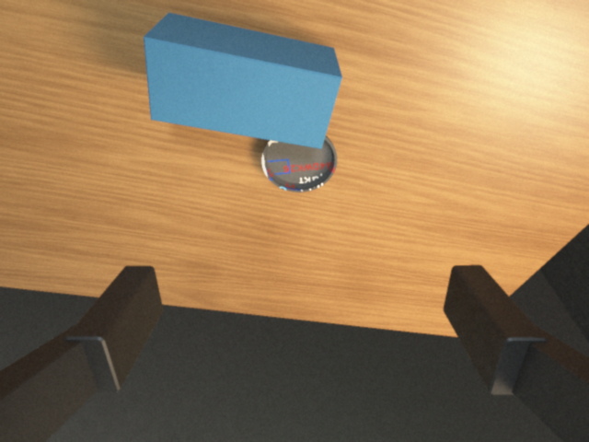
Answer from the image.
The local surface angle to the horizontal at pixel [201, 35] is 90 degrees.
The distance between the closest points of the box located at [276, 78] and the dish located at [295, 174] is 0.009 m.
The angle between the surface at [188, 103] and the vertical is 90 degrees.
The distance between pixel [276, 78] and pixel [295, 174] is 0.107 m.
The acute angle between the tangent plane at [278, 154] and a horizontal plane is 0 degrees.
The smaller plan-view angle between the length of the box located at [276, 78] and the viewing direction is 78 degrees.
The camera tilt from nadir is 43 degrees.
